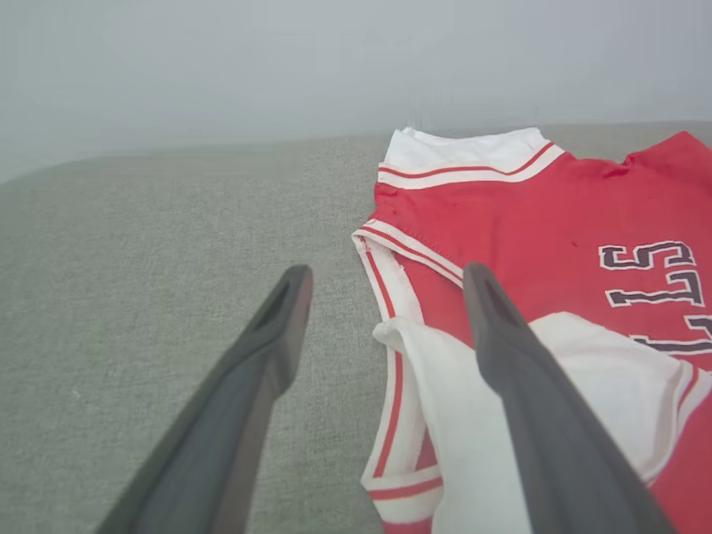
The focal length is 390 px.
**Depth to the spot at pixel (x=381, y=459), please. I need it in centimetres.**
approx. 17.9 centimetres

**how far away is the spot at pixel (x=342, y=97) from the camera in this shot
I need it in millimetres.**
approx. 517 millimetres

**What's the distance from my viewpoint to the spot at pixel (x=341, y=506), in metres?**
approx. 0.169 metres

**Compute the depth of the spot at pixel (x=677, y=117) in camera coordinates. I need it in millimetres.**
approx. 554 millimetres

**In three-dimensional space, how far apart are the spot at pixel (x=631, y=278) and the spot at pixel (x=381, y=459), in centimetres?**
approx. 18.8 centimetres

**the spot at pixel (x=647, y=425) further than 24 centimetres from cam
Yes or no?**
no

